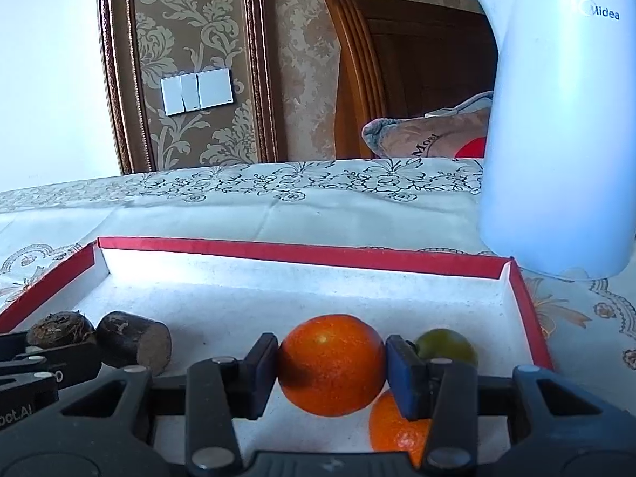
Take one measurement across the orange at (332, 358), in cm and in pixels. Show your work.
True size ≈ 3.5 cm
Endpoints: (332, 314), (332, 417)
Size in the image = 417 - 314 = 103 px
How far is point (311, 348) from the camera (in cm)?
12.5
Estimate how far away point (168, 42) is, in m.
0.784
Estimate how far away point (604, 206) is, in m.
0.247
